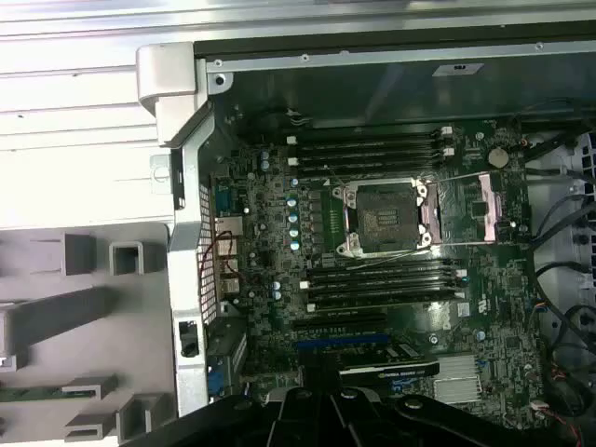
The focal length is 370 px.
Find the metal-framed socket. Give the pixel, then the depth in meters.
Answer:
[386,218], 0.358 meters

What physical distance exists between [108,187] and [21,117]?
11.6cm

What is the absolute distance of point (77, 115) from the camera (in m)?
0.375

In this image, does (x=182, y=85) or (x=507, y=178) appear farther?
(x=507, y=178)

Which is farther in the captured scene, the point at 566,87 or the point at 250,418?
the point at 566,87

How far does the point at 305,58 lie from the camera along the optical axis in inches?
8.35

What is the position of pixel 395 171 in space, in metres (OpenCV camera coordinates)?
(0.096, -0.055, 0.362)

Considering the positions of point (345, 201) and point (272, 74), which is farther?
point (345, 201)

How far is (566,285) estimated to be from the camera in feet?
1.234

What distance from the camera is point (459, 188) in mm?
363

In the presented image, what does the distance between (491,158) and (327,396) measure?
32.3 cm

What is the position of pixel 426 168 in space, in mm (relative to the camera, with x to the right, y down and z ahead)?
(126, -59, 362)

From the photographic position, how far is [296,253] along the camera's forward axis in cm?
35.8

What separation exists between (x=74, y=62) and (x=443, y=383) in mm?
491

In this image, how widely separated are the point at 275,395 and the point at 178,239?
4.68 inches

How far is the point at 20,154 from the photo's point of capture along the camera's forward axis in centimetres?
37.2

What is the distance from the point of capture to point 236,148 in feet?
1.185

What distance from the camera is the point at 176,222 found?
22.1cm
